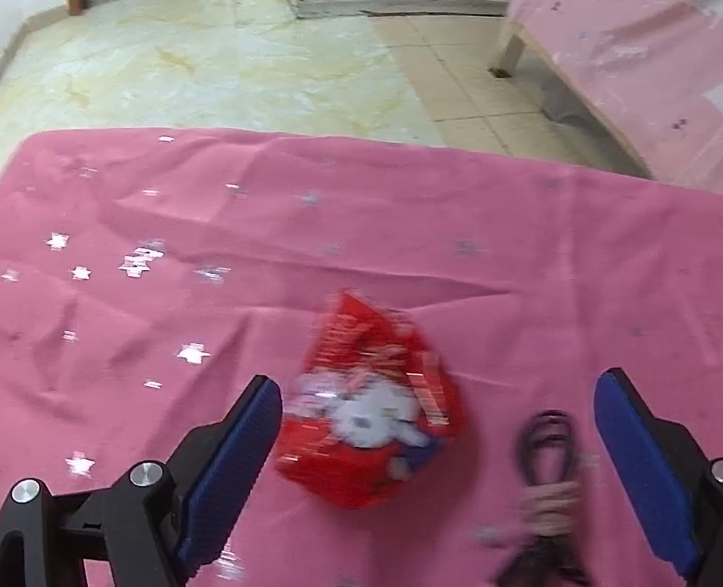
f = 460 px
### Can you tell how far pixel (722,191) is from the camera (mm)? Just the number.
842

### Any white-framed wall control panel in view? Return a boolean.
False

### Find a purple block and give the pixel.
No purple block in view.

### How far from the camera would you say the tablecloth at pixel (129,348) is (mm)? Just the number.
176

